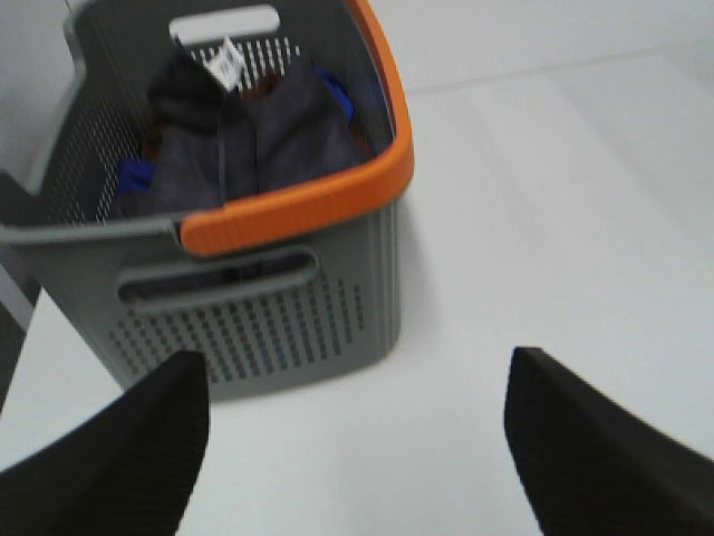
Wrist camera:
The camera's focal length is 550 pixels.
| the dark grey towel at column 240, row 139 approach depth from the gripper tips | 41.9 cm |
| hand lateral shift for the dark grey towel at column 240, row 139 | left by 10.2 cm |
